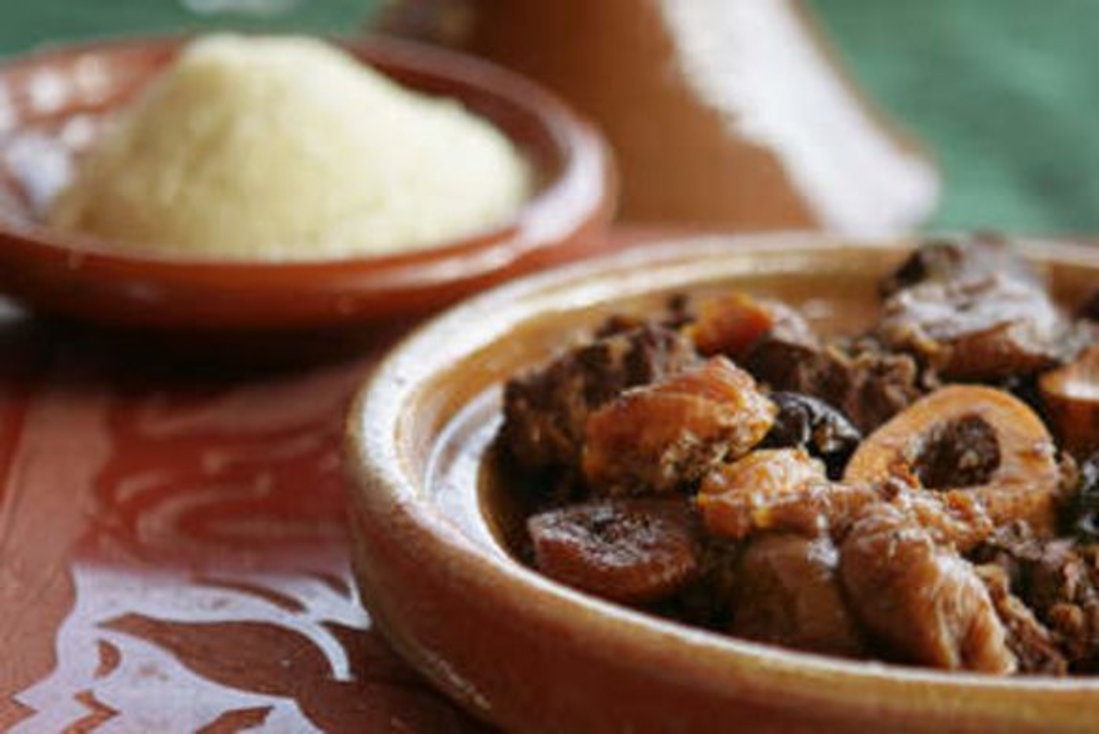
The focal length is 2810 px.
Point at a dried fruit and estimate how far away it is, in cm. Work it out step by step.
Pixel: (674, 430)
Endpoints: (584, 467), (763, 394)
Size in the image = sqrt((763 - 584)**2 + (467 - 394)**2) = 193 px
Real size ~ 3.9 cm
Distance from the camera = focal length * real size / size in the image = 2810 * 3.9 / 193 = 56.8 cm
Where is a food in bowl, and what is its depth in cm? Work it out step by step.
Pixel: (288, 160)
Endpoints: (78, 164), (525, 160)
Size in the image = sqrt((525 - 78)**2 + (164 - 160)**2) = 447 px
Real size ~ 13.2 cm
Distance from the camera = focal length * real size / size in the image = 2810 * 13.2 / 447 = 83.0 cm
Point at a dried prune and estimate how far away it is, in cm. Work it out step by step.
Pixel: (620, 546)
Endpoints: (531, 541), (700, 552)
Size in the image = sqrt((700 - 531)**2 + (552 - 541)**2) = 169 px
Real size ~ 3.4 cm
Distance from the camera = focal length * real size / size in the image = 2810 * 3.4 / 169 = 56.5 cm
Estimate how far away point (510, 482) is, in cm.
62.6
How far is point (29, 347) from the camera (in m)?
0.77
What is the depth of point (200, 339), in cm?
74.7
